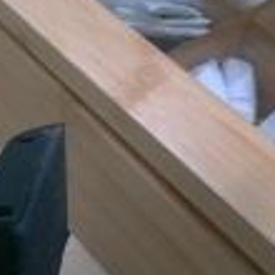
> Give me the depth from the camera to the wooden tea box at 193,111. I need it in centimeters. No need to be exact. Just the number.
14
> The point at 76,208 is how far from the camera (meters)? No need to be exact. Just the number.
0.20
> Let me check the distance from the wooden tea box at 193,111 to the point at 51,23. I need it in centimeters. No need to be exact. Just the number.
5
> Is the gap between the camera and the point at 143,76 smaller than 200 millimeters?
Yes
